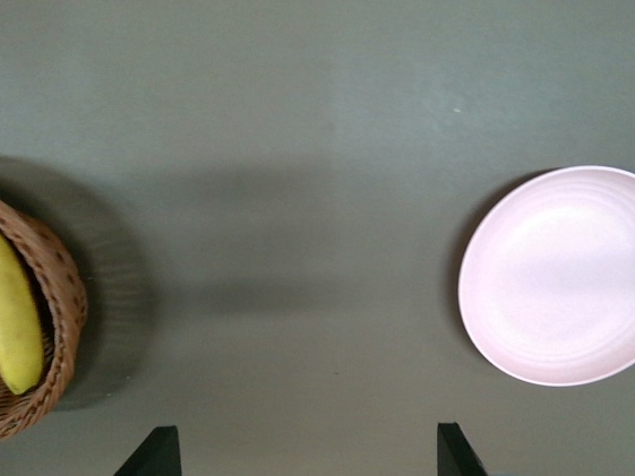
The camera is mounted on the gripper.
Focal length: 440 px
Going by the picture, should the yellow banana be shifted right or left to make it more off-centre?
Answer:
Left.
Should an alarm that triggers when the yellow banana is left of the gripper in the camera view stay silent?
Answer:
No.
